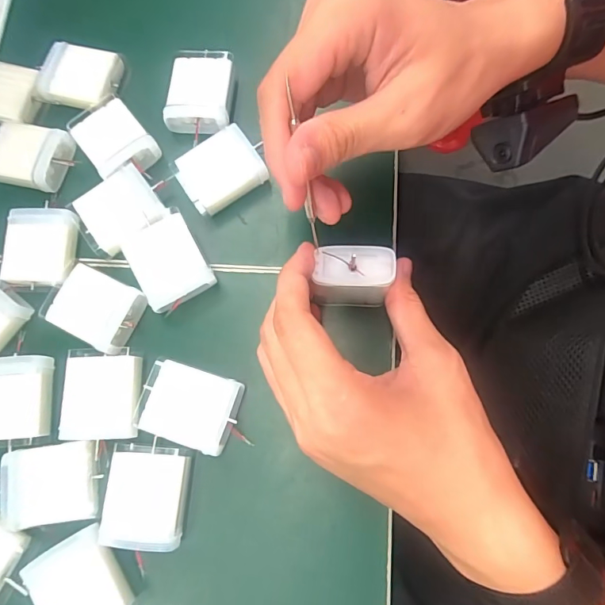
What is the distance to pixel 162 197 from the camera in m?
0.293

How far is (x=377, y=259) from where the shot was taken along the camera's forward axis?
0.223m

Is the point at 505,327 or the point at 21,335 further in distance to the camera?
the point at 505,327

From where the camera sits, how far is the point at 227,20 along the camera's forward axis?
0.337 m

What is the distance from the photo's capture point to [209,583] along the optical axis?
9.38 inches

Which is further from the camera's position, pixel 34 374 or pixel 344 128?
pixel 34 374

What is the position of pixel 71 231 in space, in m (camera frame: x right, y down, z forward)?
(-0.145, -0.044, 0.275)

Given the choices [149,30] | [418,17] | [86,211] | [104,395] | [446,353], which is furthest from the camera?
[149,30]

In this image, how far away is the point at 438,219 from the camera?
427 mm

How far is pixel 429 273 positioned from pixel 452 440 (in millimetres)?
258

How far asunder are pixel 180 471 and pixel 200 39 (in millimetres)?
311

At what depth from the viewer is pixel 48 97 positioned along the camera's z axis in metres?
0.303

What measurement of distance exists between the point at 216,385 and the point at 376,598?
139 millimetres

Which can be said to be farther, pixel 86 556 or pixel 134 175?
pixel 134 175

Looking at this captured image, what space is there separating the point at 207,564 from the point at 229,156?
239 millimetres

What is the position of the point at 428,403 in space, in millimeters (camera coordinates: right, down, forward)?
(56, 45, 196)

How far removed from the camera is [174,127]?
11.87 inches

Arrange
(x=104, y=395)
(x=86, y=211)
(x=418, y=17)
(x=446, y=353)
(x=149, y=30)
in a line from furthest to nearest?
1. (x=149, y=30)
2. (x=86, y=211)
3. (x=104, y=395)
4. (x=446, y=353)
5. (x=418, y=17)

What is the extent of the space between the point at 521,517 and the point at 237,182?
231 mm

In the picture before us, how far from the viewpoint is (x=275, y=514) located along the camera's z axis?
0.244 metres

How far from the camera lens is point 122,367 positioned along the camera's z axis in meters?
0.253

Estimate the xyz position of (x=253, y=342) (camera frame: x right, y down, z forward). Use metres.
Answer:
(-0.030, 0.024, 0.268)

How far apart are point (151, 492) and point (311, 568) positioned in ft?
0.313
